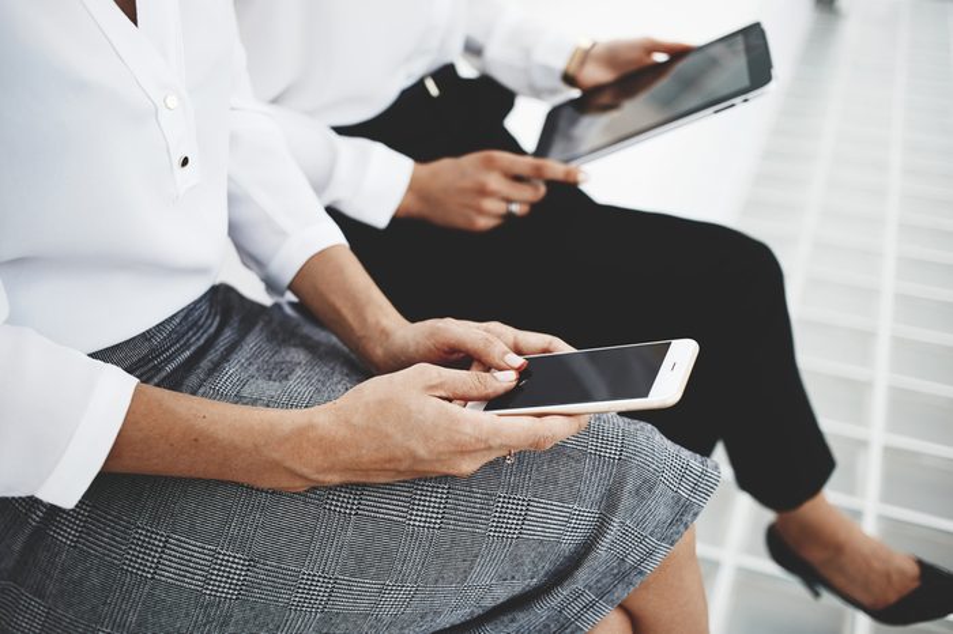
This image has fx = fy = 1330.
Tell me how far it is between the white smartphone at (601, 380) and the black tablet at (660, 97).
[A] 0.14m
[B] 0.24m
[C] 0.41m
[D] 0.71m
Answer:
[C] 0.41m
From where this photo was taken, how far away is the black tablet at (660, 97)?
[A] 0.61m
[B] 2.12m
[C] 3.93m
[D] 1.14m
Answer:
[D] 1.14m
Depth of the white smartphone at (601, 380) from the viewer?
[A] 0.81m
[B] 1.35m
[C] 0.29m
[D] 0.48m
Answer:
[A] 0.81m
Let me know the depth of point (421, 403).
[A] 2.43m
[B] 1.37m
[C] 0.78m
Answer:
[C] 0.78m
